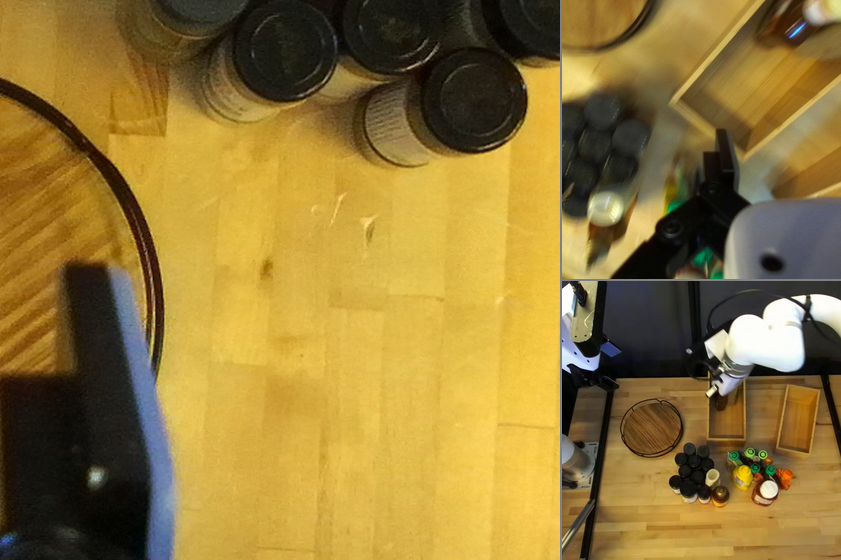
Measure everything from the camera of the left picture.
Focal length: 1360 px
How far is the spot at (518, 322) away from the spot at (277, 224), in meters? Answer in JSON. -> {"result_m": 0.127}
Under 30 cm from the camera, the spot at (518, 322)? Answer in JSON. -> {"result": false}
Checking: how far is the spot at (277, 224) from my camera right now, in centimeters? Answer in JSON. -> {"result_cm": 68.8}
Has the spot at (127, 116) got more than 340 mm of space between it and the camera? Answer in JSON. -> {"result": true}
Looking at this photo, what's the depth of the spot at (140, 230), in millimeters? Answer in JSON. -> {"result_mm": 648}
